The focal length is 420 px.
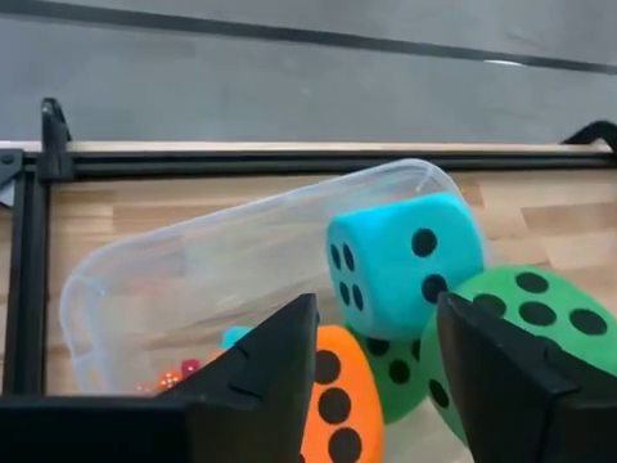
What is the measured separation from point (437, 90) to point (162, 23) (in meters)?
1.158

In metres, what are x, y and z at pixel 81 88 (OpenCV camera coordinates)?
(-0.716, -0.454, 1.379)

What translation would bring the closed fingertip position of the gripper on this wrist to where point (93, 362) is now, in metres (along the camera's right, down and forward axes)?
(-0.121, 0.042, 0.097)

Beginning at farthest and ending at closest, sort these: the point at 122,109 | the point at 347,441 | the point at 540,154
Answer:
the point at 122,109
the point at 540,154
the point at 347,441

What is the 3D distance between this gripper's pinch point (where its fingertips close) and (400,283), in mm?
132

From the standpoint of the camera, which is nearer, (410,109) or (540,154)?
(540,154)

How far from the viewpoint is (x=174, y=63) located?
59.75 inches

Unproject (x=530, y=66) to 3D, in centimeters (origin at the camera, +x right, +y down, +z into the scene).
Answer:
(118.5, -88.3, 212.8)

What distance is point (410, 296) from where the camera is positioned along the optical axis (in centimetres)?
23.5

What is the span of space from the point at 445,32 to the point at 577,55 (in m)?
0.914

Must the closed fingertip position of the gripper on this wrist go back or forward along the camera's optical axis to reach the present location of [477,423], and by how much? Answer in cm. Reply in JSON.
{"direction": "back", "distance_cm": 2.8}

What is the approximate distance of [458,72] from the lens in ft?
6.362

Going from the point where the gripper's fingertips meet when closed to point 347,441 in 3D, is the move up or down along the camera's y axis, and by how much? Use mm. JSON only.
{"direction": "down", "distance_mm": 81}

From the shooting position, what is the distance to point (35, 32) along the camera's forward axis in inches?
55.85

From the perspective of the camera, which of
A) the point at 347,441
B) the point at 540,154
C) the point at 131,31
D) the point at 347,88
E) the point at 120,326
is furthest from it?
the point at 347,88

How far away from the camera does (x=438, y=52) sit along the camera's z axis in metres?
1.966

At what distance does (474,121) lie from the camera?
1.821 meters

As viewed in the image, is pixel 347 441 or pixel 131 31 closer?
pixel 347 441

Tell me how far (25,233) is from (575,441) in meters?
0.388

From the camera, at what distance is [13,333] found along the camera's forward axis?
31.4 cm

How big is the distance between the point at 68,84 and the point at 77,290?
1.414m

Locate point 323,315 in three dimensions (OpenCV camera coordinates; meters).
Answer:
(0.015, 0.079, 0.388)

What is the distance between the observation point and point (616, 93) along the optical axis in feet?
7.379

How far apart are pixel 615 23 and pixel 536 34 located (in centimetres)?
82.3

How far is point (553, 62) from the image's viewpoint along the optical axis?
219.3cm

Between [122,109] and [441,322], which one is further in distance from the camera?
[122,109]

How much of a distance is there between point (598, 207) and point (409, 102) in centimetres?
132.1
